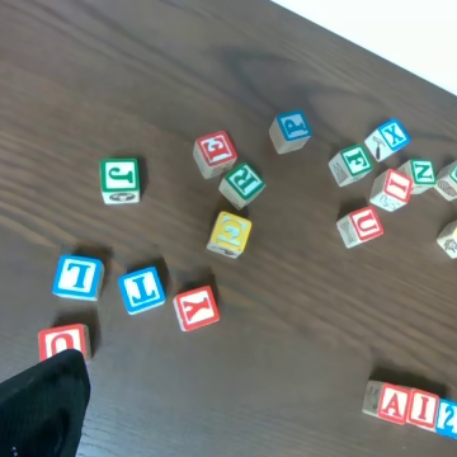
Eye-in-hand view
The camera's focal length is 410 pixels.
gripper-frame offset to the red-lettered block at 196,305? left by 7.0 cm, then down by 13.2 cm, then forward by 20.3 cm
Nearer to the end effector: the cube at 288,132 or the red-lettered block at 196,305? the red-lettered block
